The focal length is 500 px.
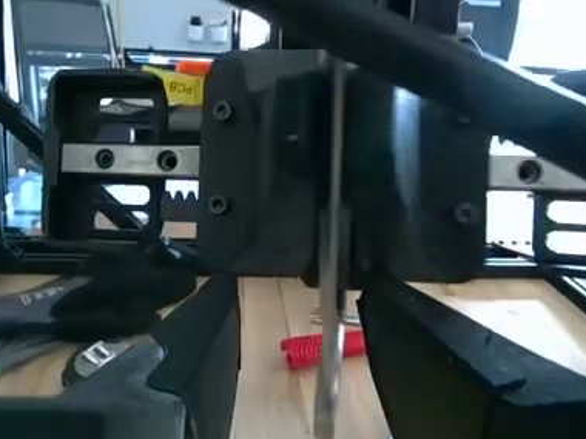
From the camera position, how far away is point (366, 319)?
10.1cm

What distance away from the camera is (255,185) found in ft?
0.41

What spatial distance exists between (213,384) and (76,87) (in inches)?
4.44

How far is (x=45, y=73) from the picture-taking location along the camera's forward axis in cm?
227.9

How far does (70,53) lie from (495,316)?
2.26 m

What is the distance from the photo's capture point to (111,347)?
17.25 inches

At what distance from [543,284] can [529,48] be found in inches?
113.28

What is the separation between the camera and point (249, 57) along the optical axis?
126mm

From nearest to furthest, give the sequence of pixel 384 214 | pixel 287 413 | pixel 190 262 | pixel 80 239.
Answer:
1. pixel 384 214
2. pixel 80 239
3. pixel 287 413
4. pixel 190 262

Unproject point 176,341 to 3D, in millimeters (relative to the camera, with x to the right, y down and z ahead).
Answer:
(-17, 18, 72)

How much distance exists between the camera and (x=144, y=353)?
68 millimetres

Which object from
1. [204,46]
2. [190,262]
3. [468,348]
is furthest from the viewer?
[204,46]

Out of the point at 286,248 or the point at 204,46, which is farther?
the point at 204,46

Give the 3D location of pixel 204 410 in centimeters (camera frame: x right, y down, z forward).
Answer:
(-1.2, 2.6, 6.9)

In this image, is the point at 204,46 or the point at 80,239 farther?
the point at 204,46

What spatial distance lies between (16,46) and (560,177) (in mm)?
2587

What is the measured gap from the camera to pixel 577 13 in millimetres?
3045

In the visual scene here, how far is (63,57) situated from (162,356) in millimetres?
2551

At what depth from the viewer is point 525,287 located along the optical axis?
0.67 meters

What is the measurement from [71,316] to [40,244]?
20.0 centimetres

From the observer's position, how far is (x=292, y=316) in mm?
563

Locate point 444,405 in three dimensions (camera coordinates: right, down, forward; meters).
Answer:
(0.021, 0.026, 0.071)

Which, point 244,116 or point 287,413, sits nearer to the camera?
point 244,116
